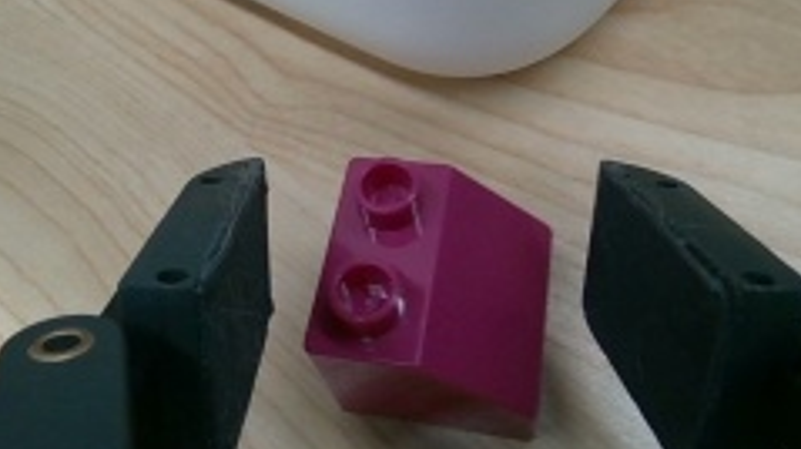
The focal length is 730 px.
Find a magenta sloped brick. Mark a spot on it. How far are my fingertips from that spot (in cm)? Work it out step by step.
Where the fingertips would meet: pixel (427, 236), depth ≈ 11.2 cm
Magenta sloped brick: pixel (434, 296), depth ≈ 9.8 cm
Ahead = object depth − fingertip depth = 9.8 − 11.2 = -1.4 cm
Right of the fingertips ≈ 0.0 cm
Down from the fingertips ≈ 0.7 cm
Distance = √(ahead² + right² + down²) = √((-1.4)² + 0.0² + 0.7²) = 1.6 cm
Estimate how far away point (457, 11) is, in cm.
12.4
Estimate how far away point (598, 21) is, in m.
0.15
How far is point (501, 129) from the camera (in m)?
0.14
